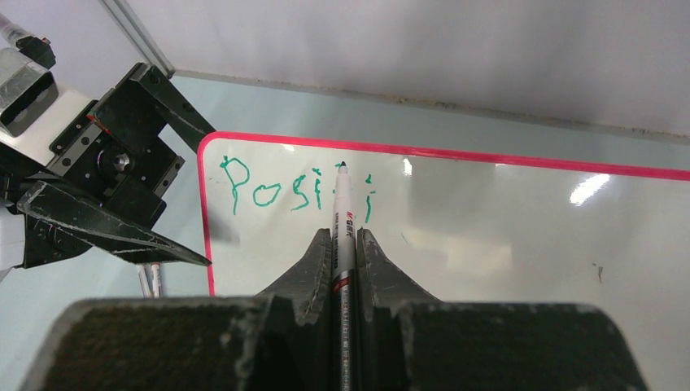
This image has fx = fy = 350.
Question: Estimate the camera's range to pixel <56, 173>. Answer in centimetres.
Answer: 24.8 centimetres.

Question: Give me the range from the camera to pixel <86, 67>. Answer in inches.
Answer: 25.8 inches.

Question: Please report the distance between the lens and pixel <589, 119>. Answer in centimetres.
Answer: 52.4 centimetres.

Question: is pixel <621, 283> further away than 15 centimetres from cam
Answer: Yes.

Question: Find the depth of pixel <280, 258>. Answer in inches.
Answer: 11.9 inches.

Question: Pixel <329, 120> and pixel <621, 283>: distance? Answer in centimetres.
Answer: 47.4 centimetres.

